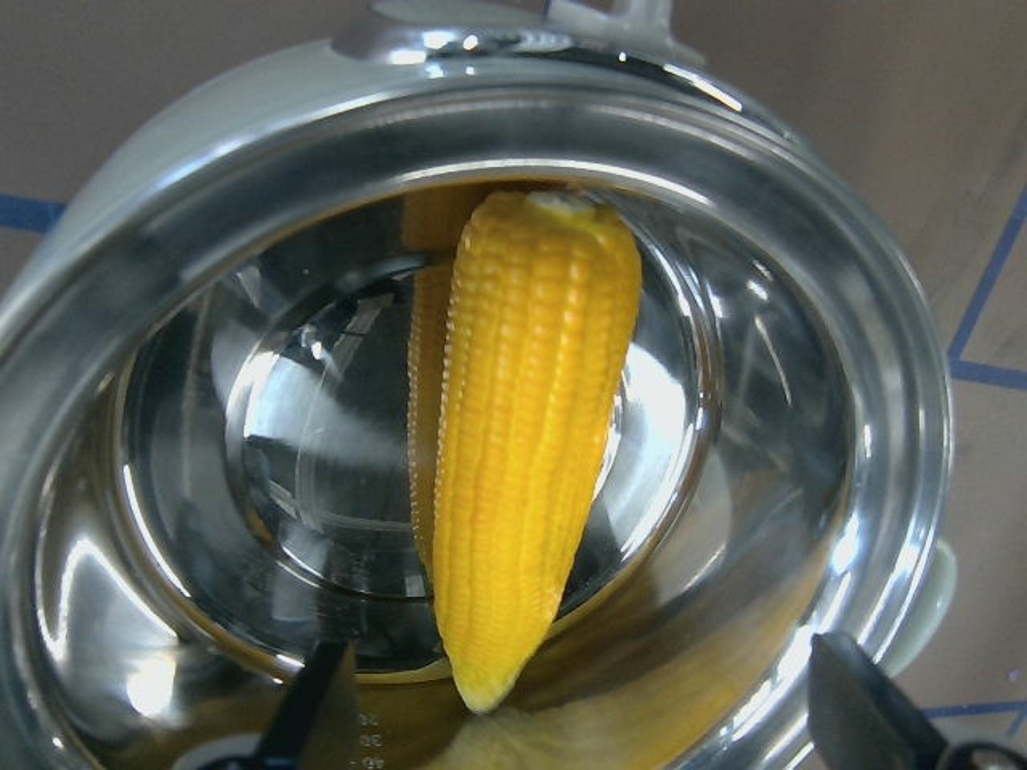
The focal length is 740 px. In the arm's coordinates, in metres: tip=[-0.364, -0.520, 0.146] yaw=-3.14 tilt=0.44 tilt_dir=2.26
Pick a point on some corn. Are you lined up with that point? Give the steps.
Corn: pixel (548, 271)
Where the gripper would land: (509, 520)
Offset right in the picture ~ 0.009 m
Offset up in the picture ~ 0.071 m
Picture right, in the arm's axes = (cos(yaw), sin(yaw)) = (cos(-3.14), sin(-3.14)) = (-1.000, -0.002)
Picture up, in the arm's axes = (-sin(yaw), cos(yaw)) = (0.002, -1.000)
Move = offset right * picture right + offset up * picture up = 0.009 * (-1.000, -0.002) + 0.071 * (0.002, -1.000) = (-0.009, -0.071) m
New position = tip + move = (-0.364, -0.520) + (-0.009, -0.071) = (-0.373, -0.591) m
Length of the move = sqrt((-0.009)**2 + (-0.071)**2) = 0.072 m
Lined up (within 0.02 m)? 0.072 >= 0.02, so no
